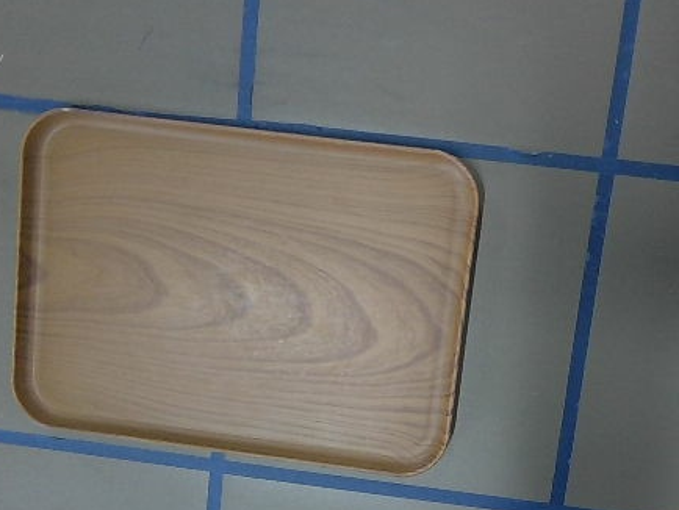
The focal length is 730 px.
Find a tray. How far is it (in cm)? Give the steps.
Position in the image: (235, 288)
Edge pixels: (20, 262), (464, 318)
Span in the image = √((464 − 20)² + (318 − 262)²) = 448 px
Real span ≈ 31.3 cm
Distance from the camera = focal length × real span / span in the image = 730 × 31.3 / 448 = 51.0 cm
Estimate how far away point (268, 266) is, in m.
0.500
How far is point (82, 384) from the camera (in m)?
0.520
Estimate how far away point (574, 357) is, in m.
0.496
